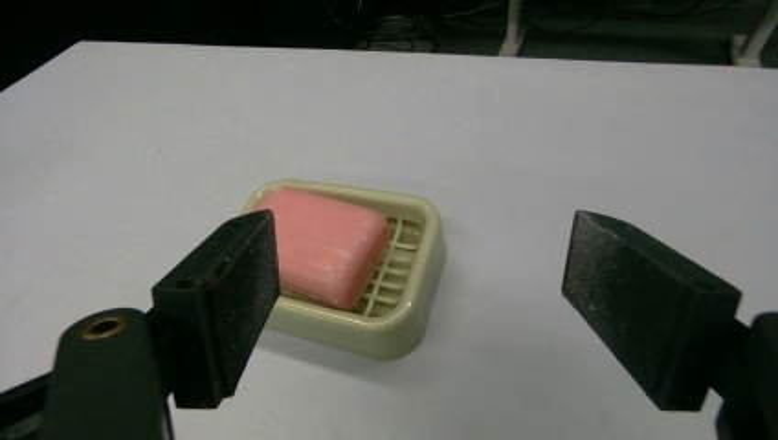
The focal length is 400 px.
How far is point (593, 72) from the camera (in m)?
0.325
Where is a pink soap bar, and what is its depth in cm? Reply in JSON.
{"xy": [331, 231], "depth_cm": 20.6}
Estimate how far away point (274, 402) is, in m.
0.200
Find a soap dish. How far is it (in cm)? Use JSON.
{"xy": [377, 330], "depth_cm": 18.3}
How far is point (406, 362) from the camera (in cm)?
20.2
